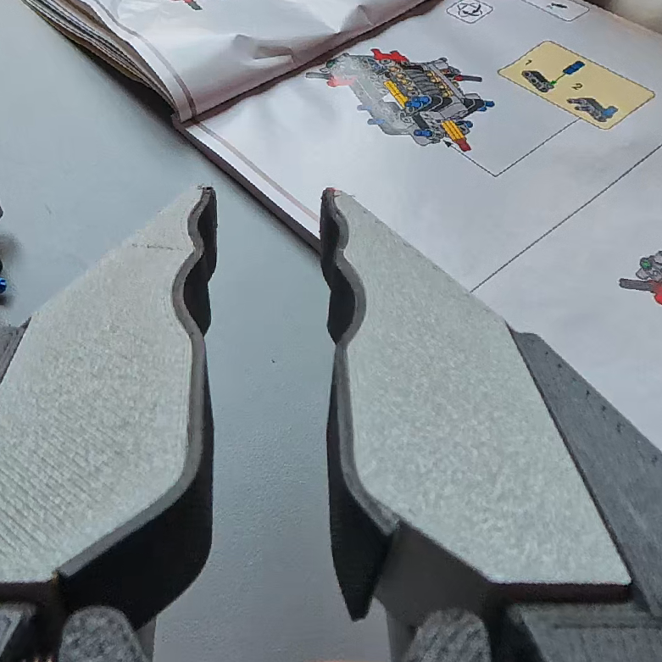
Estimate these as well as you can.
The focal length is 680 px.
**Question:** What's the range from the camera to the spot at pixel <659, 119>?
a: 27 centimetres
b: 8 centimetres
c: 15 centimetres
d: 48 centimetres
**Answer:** a

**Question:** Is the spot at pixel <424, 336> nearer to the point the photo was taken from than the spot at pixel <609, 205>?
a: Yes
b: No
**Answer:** a

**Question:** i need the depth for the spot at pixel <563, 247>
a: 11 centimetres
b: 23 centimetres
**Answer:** b

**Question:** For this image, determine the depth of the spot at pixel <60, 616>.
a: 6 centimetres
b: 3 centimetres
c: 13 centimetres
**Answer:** a

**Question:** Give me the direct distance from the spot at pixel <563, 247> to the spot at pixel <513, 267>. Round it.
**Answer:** 2 centimetres

